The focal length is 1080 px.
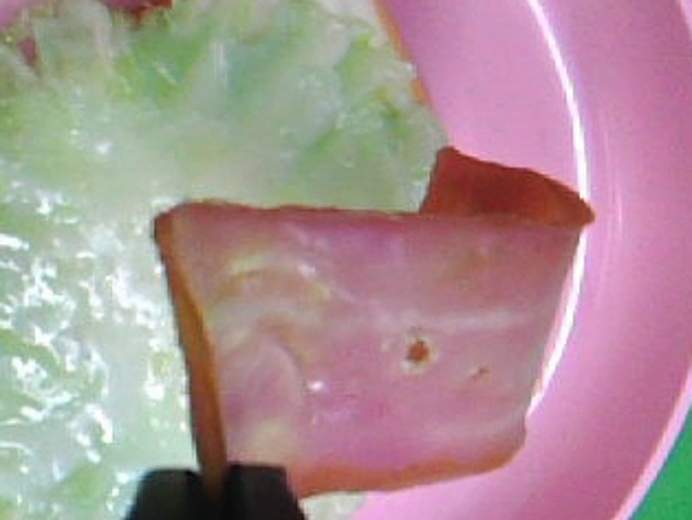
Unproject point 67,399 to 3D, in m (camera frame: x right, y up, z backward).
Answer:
(-0.052, -0.026, -0.198)

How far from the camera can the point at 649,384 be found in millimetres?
238

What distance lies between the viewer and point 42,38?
0.585ft

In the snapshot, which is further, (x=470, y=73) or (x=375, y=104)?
(x=470, y=73)

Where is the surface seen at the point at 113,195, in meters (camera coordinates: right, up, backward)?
(-0.041, 0.012, -0.190)

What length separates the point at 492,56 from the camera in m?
0.224

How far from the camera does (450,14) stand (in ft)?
0.717

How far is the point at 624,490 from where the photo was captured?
23.9cm

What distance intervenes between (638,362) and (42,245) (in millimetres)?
128

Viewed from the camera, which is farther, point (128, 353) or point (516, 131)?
point (516, 131)

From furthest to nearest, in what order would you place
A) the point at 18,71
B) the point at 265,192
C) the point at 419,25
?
the point at 419,25 > the point at 265,192 > the point at 18,71

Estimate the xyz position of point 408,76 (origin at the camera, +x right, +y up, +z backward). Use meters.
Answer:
(0.011, 0.034, -0.203)

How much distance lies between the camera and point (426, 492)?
253 mm

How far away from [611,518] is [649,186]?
7.0 centimetres

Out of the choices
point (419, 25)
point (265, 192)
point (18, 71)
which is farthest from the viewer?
point (419, 25)

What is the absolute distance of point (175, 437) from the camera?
207 millimetres

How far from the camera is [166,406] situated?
205 millimetres

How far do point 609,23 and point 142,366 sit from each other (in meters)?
0.111

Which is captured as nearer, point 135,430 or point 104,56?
point 104,56

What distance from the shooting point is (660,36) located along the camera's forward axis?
0.215m

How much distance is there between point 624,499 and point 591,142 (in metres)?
0.075

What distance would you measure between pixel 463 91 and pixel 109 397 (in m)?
0.094

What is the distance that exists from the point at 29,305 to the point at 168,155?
37 mm
